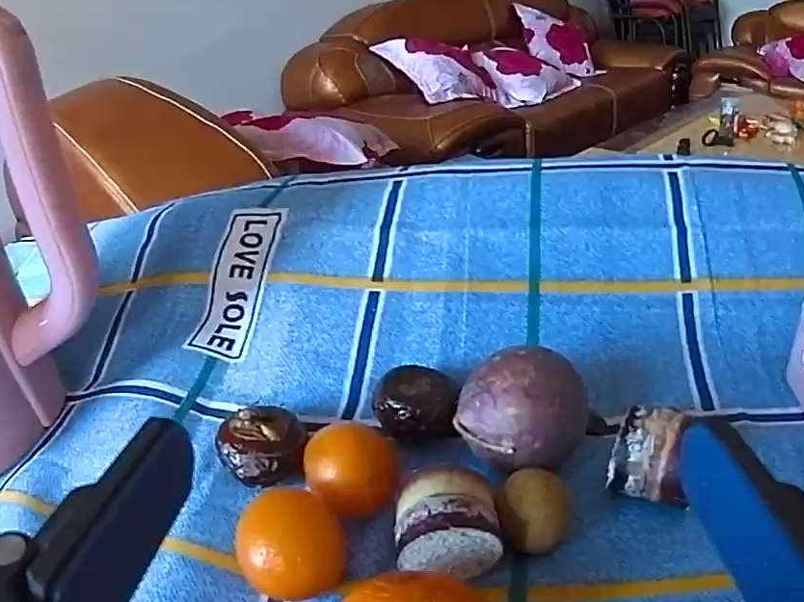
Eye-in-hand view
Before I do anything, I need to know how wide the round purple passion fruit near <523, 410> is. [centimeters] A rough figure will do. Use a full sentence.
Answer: The real-world width of the round purple passion fruit near <523, 410> is close to 5 cm.
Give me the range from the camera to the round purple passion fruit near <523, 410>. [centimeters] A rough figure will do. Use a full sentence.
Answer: The camera sees the round purple passion fruit near <523, 410> at a depth of 19 cm.
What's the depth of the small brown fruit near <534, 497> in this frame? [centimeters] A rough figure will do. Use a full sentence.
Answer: From the lens, the small brown fruit near <534, 497> is about 18 cm away.
